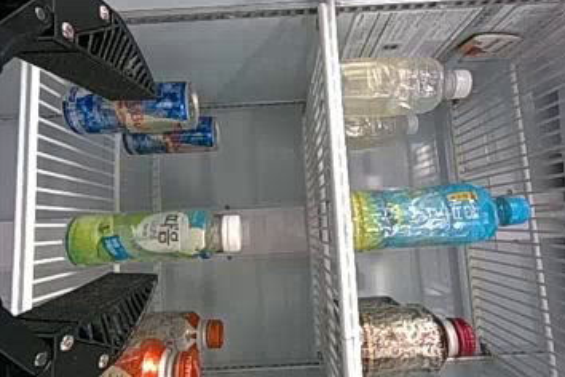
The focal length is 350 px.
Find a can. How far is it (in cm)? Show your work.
Location: (198, 139)
Edge pixels: (123, 141), (217, 133)
Apparent size = √((217 − 123)² + (141 − 133)²) = 94 px
Physical size ≈ 13.5 cm
Distance = focal length × physical size / apparent size = 350 × 13.5 / 94 = 50.3 cm
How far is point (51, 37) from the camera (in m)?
0.115
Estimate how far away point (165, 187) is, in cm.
66.2
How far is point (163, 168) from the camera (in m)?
0.665
